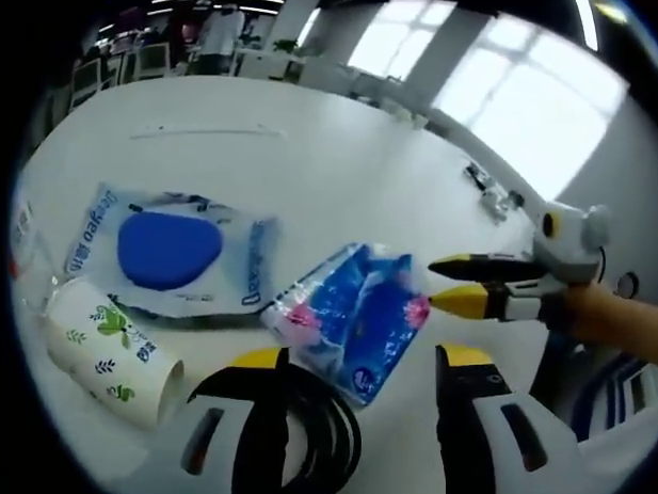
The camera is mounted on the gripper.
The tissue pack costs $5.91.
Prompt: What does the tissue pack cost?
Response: The tissue pack costs $5.91.

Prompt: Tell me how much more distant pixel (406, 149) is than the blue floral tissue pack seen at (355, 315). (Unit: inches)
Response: 18.6 inches.

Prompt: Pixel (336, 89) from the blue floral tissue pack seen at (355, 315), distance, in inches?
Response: 86.7 inches.

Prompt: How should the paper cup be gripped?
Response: Gently, so it isn't crushed.

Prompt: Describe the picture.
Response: A fisheye view shows gripper jaws over a white table with a paper cup, a blue floral packet, a blue object on a plastic package and a coiled black cable, with a bright office behind.

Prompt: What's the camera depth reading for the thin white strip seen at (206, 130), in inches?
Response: 12.3 inches.

